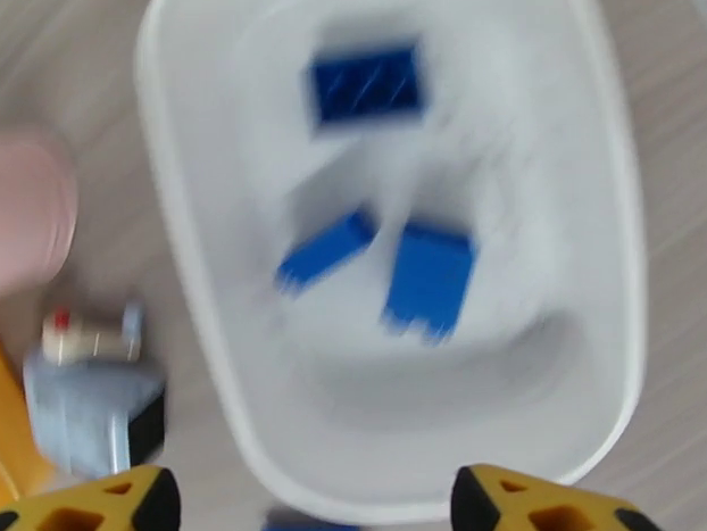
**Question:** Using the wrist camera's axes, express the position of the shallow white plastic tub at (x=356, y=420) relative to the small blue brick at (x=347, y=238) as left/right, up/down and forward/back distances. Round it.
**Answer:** right 1 cm, then down 9 cm, then forward 5 cm

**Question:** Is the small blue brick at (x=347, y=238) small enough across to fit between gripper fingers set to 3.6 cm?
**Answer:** yes

